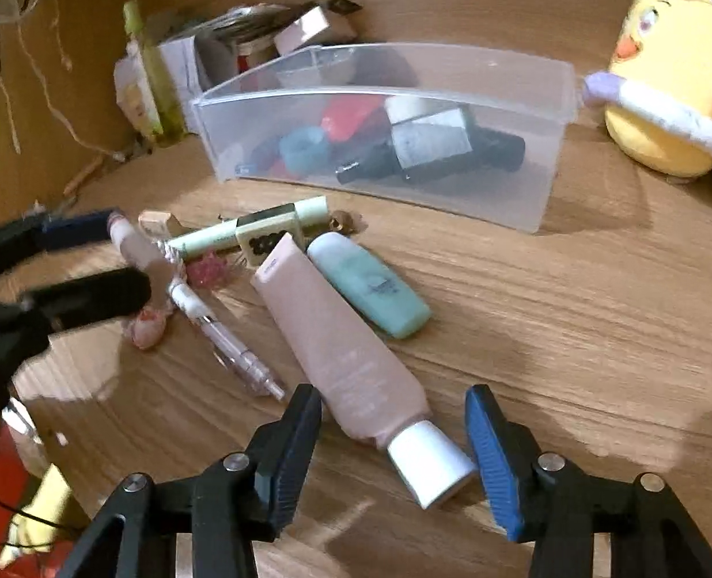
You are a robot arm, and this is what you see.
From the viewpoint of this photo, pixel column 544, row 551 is 4.4 cm away.
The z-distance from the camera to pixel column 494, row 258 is 17.2 cm.
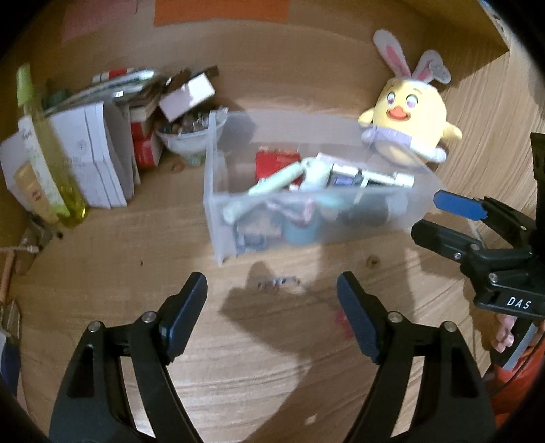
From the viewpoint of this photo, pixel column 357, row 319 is 7.9 cm away.
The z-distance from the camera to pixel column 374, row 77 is 31.7 cm.
